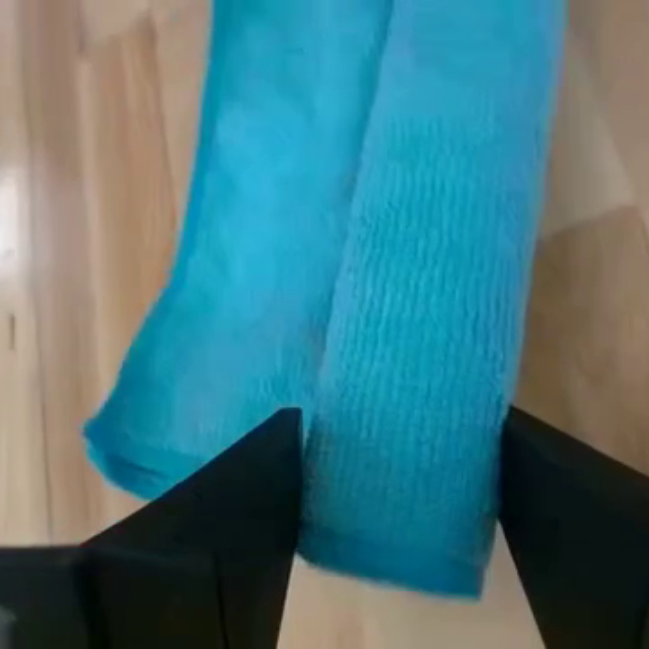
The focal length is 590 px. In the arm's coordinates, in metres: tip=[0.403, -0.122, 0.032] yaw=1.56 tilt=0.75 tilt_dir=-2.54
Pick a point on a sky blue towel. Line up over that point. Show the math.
Sky blue towel: pixel (368, 271)
Where the gripper would land: (390, 432)
Offset right in the picture ≈ 0.001 m
Offset up in the picture ≈ 0.029 m
Picture right, in the arm's axes = (cos(yaw), sin(yaw)) = (cos(1.56), sin(1.56)) = (0.011, 1.000)
Picture up, in the arm's axes = (-sin(yaw), cos(yaw)) = (-1.000, 0.011)
Move = offset right × picture right + offset up × picture up = 0.001 × (0.011, 1.000) + 0.029 × (-1.000, 0.011) = (-0.029, 0.001) m
Goal = tip + move = (0.403, -0.122) + (-0.029, 0.001) = (0.374, -0.121) m
Length of the move = √((-0.029)² + 0.001²) = 0.029 m
Lined up before the move (within 0.02 m)? 0.029 ≥ 0.02, so no
